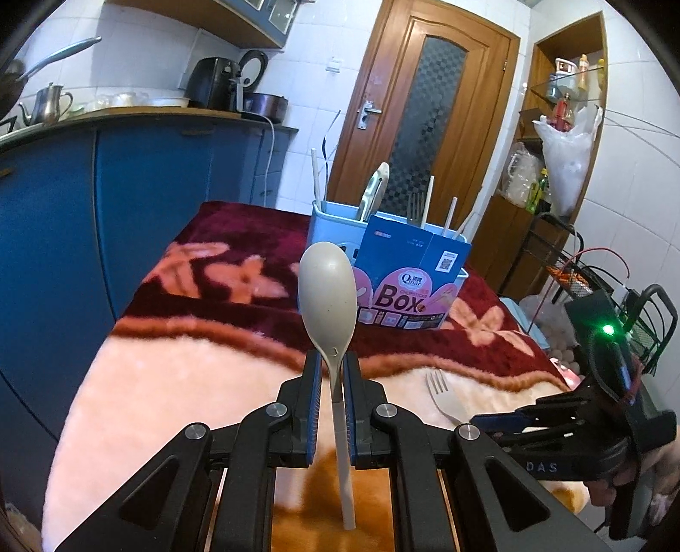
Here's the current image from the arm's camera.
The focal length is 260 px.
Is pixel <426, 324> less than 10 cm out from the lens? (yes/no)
no
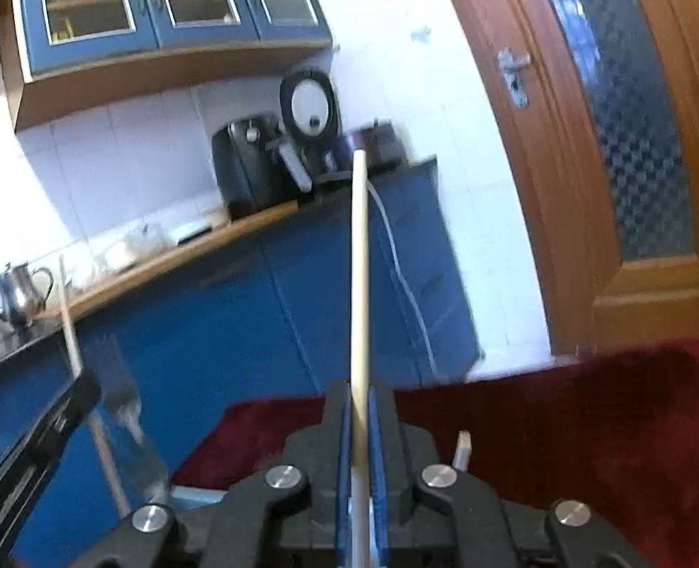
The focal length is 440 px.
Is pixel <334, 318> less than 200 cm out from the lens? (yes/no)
yes
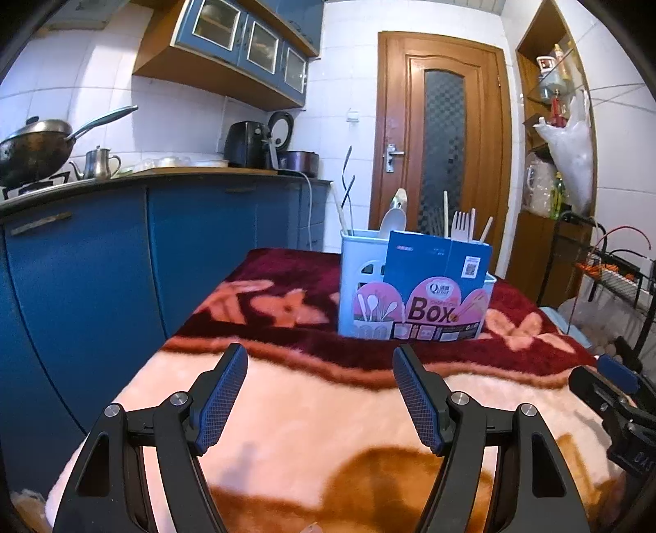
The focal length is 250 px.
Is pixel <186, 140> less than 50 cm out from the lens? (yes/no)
no
